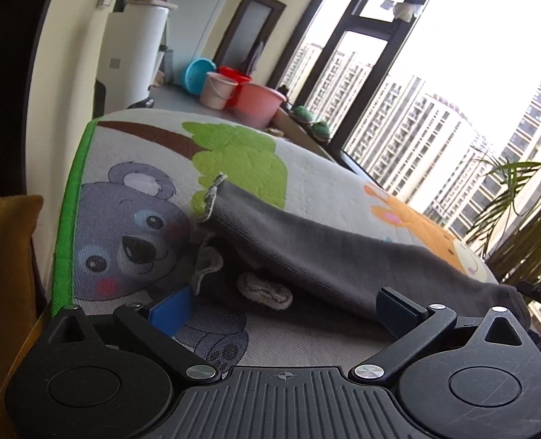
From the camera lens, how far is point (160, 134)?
0.292 meters

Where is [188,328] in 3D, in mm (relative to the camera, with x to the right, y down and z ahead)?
(-42, 55, 133)

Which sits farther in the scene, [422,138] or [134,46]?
[422,138]

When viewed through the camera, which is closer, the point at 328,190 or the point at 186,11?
the point at 328,190

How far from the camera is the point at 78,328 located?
75 mm

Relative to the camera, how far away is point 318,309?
16.4 cm

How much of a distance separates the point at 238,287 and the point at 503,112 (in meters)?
1.543

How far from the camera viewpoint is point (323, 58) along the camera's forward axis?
2.099 meters

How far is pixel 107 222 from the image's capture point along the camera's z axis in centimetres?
16.2

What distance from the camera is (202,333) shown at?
0.440 ft

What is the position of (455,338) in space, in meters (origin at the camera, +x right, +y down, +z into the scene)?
(0.063, 0.041, 0.078)

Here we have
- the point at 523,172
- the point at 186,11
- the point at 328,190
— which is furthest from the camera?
the point at 186,11

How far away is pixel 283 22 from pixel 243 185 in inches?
112.38

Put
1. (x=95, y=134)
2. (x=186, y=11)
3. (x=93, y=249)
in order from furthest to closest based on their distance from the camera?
(x=186, y=11), (x=95, y=134), (x=93, y=249)

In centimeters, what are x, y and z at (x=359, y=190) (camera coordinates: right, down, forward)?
(13.2, -4.3, 41.0)

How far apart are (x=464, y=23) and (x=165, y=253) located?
6.268ft

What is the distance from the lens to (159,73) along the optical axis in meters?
2.169

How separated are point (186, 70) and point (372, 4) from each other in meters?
1.677

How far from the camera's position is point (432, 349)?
71 mm

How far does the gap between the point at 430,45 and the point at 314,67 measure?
107.9 centimetres

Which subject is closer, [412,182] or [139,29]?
[139,29]

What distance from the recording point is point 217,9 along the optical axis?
208.0cm

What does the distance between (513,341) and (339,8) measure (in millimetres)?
2825
